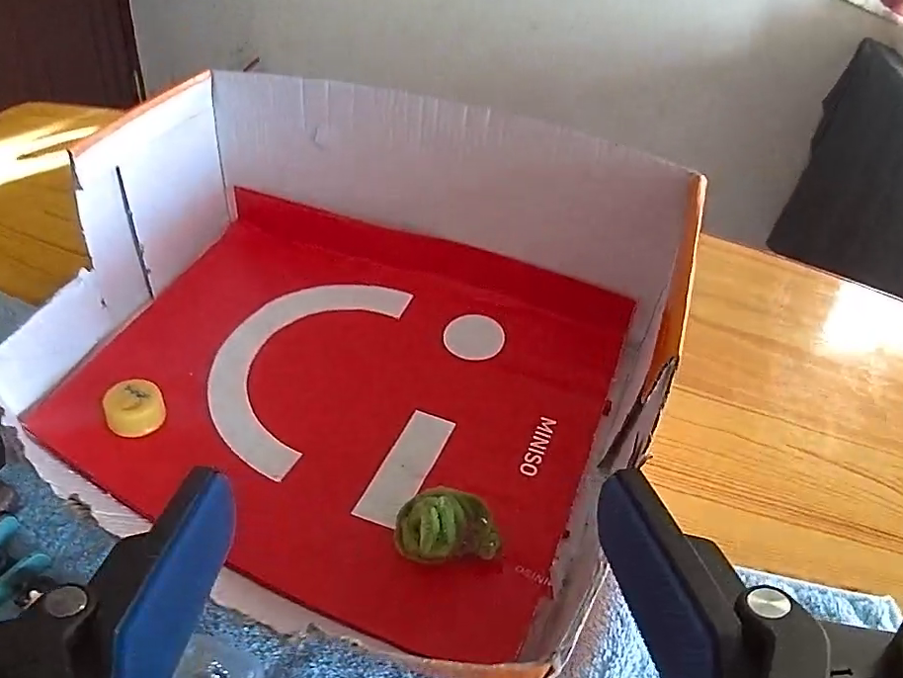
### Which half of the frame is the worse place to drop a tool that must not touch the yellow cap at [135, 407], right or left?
left

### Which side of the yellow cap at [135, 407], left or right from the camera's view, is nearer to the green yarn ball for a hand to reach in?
right

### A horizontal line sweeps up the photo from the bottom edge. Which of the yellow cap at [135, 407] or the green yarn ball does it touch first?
the green yarn ball

